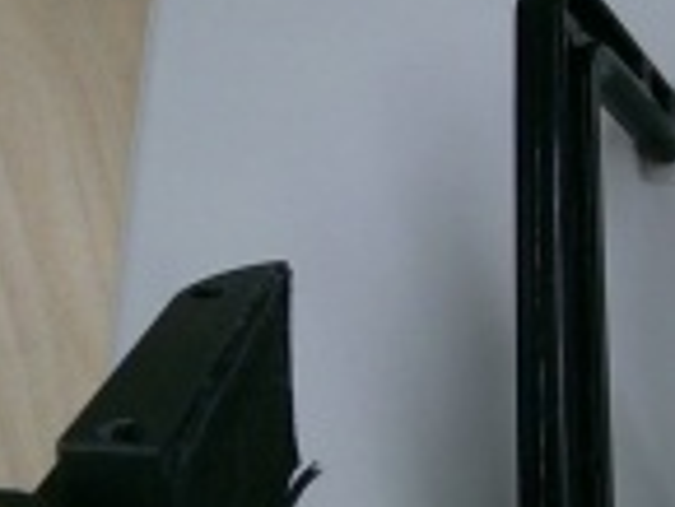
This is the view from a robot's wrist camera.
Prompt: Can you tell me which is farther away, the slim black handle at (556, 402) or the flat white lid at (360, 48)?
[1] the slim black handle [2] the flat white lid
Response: 2

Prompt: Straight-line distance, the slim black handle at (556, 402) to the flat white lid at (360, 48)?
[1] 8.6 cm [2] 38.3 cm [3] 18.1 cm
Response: 1

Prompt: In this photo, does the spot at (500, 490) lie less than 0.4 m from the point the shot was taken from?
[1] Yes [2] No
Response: 1

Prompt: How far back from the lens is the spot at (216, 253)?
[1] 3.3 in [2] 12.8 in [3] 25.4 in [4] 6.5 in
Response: 4

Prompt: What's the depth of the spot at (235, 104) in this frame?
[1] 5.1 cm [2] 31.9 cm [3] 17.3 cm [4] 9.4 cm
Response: 3

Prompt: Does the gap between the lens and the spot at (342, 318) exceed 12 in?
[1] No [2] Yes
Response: 1

